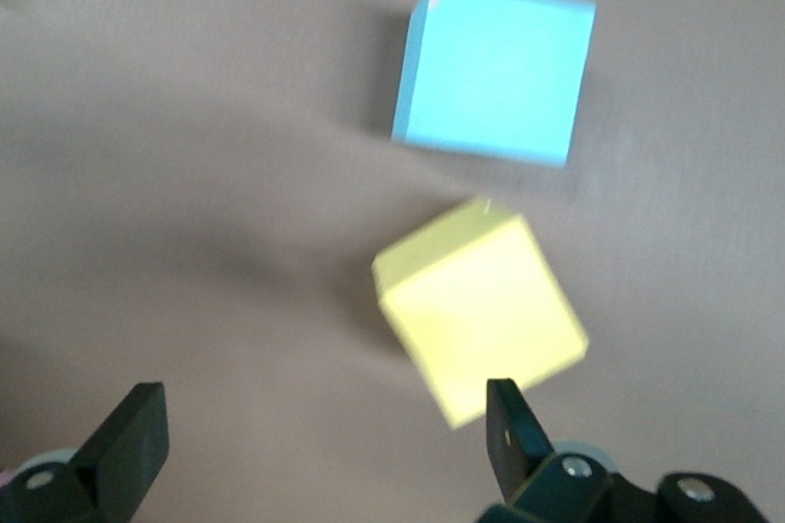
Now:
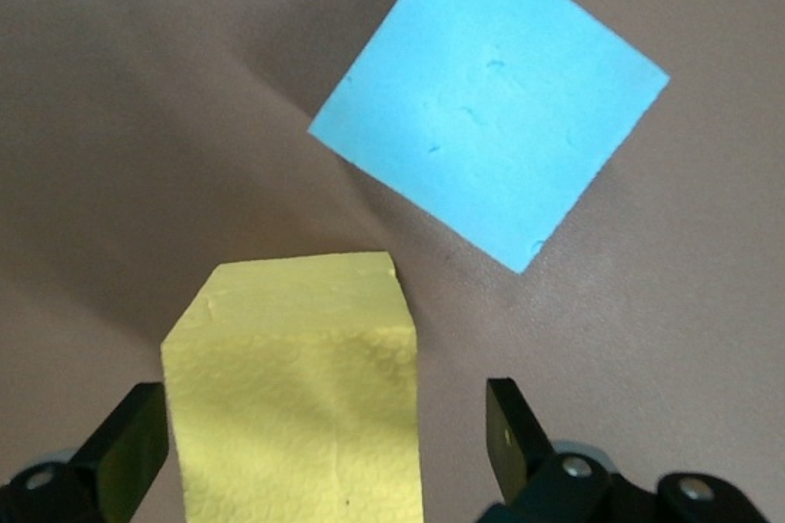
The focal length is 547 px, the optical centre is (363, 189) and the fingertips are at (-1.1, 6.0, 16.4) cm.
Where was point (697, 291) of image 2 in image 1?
[699, 128]
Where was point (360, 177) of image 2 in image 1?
[436, 158]
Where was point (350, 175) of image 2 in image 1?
[428, 160]
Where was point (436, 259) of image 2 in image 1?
[512, 187]
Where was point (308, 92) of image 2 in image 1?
[378, 118]
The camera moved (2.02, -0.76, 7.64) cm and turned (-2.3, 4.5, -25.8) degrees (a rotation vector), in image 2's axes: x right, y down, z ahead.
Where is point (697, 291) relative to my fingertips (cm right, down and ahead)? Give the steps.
Same point in image 1: (699, 128)
Lens distortion: small
With the camera's turn undone = (699, 128) rotated by (2.3, -4.5, 25.8) degrees = (642, 246)
Parallax in x = 642 - 697 = -55 px
Pixels from centre = 642 - 363 = 279 px
Depth = (focal length · move right - pixels from centre · move ahead) / parallax = (547 · 2.02 - 279 · 7.64) / (-55) = (1104.94 - 2131.56) / (-55) = -1026.62 / (-55) = 18.7 cm
Right of the camera = (x - centre x) · depth / focal length = (697 - 363) · 18.7 / 547 = 11.4 cm
Down from the camera = (y - centre y) · depth / focal length = (291 - 189) · 18.7 / 547 = 3.5 cm
Offset = (right, down, depth) - fingertips = (11.4, 3.5, 18.7) - (-1.1, 6.0, 16.4) = (12.5, -2.5, 2.3) cm
Between the fingers? no
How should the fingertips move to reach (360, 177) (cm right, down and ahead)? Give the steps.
Same point in image 1: (436, 158)
Lens distortion: small
With the camera's turn undone = (436, 158) rotated by (2.3, -4.5, 25.8) degrees = (405, 162)
Parallax in x = 405 - 360 = 45 px
Pixels from centre = 405 - 363 = 42 px
Depth = (focal length · move right - pixels from centre · move ahead) / parallax = (547 · 2.02 - 42 · 7.64) / 45 = (1104.94 - 320.88) / 45 = 784.06 / 45 = 17.4 cm
Right of the camera = (x - centre x) · depth / focal length = (360 - 363) · 17.4 / 547 = -0.1 cm
Down from the camera = (y - centre y) · depth / focal length = (177 - 189) · 17.4 / 547 = -0.4 cm
Offset = (right, down, depth) - fingertips = (-0.1, -0.4, 17.4) - (-1.1, 6.0, 16.4) = (1.0, -6.4, 1.0) cm
Between the fingers? no
